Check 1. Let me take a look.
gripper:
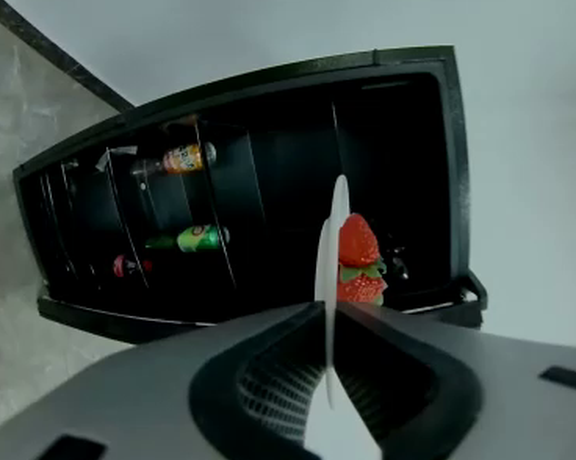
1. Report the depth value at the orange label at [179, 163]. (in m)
0.527
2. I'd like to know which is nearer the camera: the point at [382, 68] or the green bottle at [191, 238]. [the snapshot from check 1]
point at [382, 68]
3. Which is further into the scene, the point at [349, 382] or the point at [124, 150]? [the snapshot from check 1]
point at [124, 150]
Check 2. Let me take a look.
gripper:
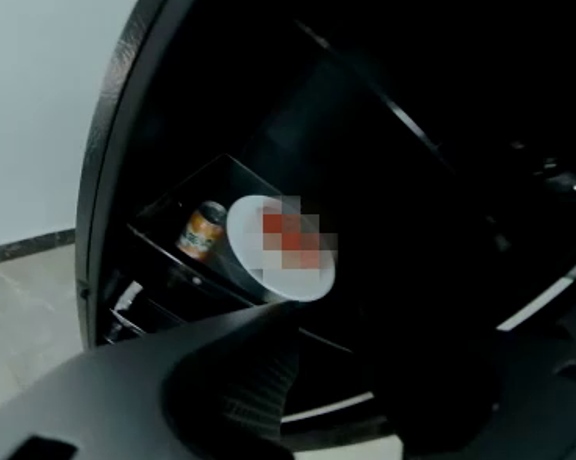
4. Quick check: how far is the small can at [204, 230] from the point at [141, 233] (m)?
0.197
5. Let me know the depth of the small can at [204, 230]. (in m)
0.398
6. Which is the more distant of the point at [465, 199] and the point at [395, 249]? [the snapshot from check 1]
point at [395, 249]
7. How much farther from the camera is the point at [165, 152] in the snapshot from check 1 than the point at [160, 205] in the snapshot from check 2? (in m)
0.282
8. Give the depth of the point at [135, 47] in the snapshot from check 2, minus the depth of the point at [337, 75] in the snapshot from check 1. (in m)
-0.156
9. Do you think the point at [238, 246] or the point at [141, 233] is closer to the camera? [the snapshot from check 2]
point at [141, 233]
